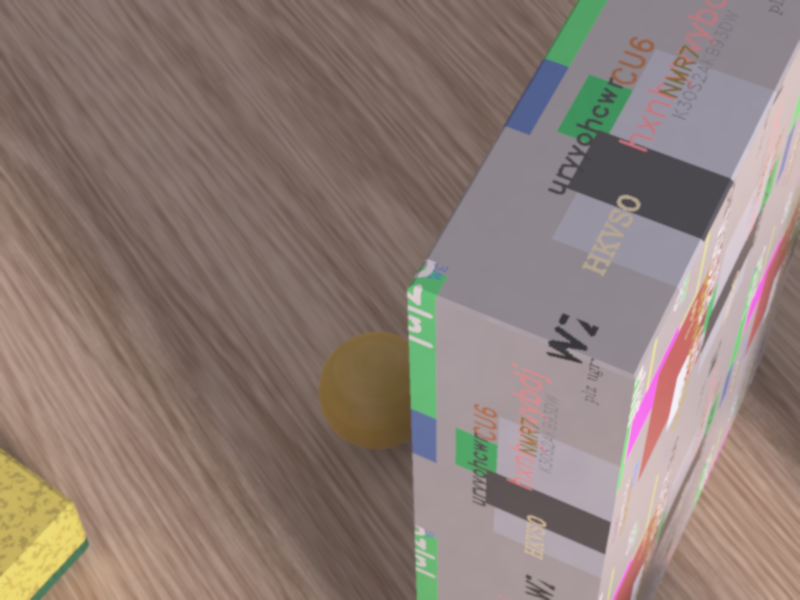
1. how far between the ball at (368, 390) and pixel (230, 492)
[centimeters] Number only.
6.8
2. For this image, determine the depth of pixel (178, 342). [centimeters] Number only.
69.8
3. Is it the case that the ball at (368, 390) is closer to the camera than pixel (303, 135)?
yes
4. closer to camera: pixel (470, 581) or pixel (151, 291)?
pixel (470, 581)
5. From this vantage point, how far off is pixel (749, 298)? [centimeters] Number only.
54.3
